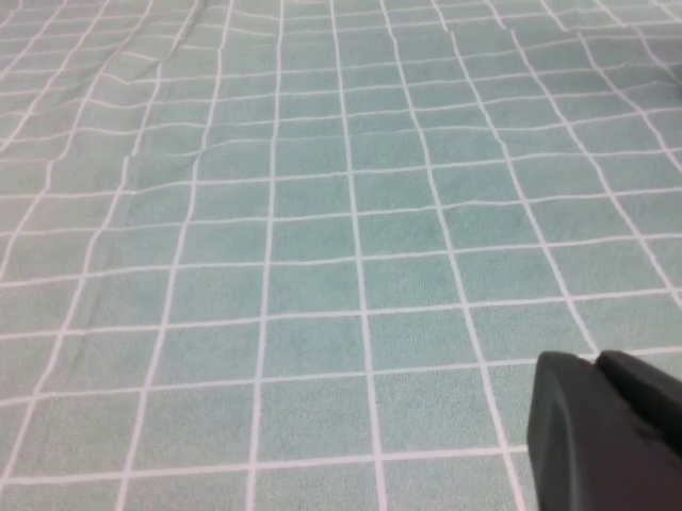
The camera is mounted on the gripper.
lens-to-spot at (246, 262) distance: 33.7 centimetres
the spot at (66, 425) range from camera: 26.8 centimetres
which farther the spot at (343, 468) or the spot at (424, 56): The spot at (424, 56)
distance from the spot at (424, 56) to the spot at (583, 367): 45.0 centimetres
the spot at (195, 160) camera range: 41.6 centimetres
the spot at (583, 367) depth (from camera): 10.2 centimetres
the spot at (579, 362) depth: 10.5 centimetres
